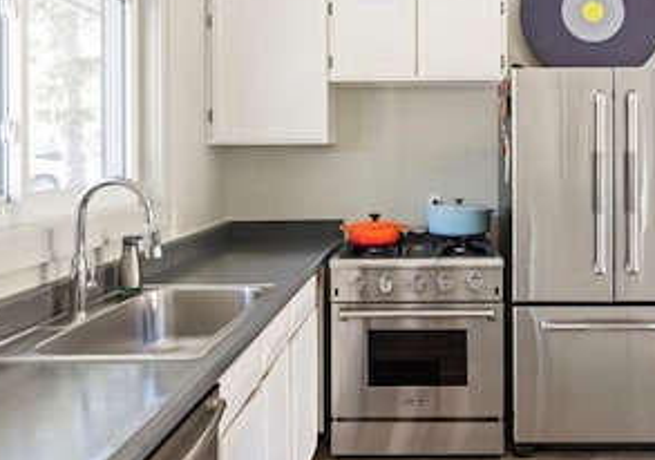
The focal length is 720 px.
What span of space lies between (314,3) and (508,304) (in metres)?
1.64

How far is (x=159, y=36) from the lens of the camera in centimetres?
291

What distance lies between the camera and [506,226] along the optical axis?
323 cm

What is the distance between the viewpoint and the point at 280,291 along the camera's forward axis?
223cm

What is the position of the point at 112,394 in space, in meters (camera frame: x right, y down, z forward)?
(-0.37, 0.29, 1.35)

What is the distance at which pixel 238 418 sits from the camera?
69.7 inches

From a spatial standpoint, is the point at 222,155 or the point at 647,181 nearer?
the point at 647,181

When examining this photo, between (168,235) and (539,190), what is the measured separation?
152 centimetres

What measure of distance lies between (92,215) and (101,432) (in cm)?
134

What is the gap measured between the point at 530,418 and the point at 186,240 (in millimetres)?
1622

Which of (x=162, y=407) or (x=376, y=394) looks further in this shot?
(x=376, y=394)

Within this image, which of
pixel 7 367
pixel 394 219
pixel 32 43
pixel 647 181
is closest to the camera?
pixel 7 367

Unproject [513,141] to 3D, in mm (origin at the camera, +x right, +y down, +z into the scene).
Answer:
(791, -374, 2954)

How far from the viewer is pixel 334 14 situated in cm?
333

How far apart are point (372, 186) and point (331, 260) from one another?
67 centimetres

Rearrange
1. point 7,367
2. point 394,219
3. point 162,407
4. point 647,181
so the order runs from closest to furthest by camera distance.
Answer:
1. point 162,407
2. point 7,367
3. point 647,181
4. point 394,219

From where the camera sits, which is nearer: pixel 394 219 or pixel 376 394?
pixel 376 394

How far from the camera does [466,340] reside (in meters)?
3.04

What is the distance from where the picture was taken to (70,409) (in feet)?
4.20

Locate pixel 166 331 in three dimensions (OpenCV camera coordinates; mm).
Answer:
(-475, 306, 2302)

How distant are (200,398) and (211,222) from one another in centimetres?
217

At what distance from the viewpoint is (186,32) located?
3.19 metres

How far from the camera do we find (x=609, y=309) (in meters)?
2.95
